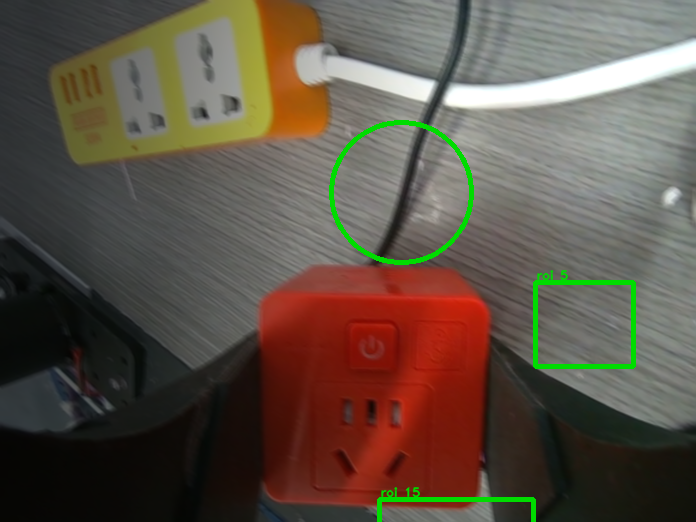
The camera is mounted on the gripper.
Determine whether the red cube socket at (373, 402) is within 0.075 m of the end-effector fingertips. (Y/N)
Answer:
Y.
